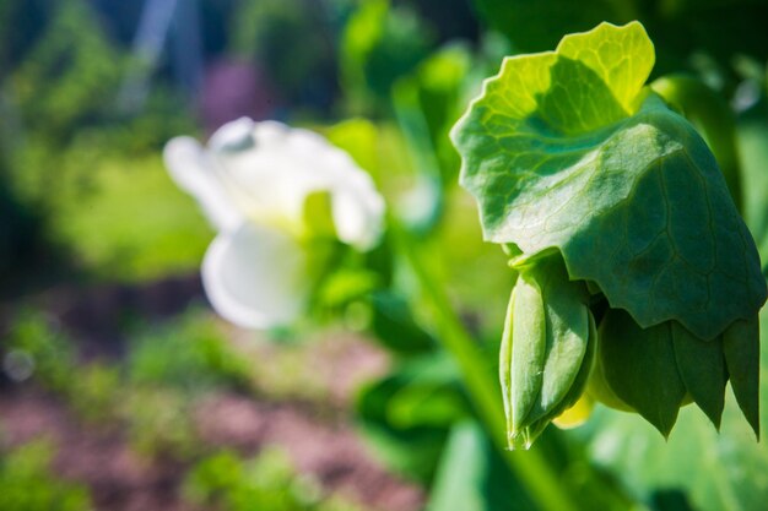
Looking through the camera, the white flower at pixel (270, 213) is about 16.4cm away.
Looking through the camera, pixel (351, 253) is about 17.3cm away.
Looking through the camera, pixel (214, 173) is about 15.6cm away.
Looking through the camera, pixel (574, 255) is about 8.5cm away.
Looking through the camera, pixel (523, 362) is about 8.6cm away.
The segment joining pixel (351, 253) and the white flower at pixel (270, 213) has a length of 1.5cm.
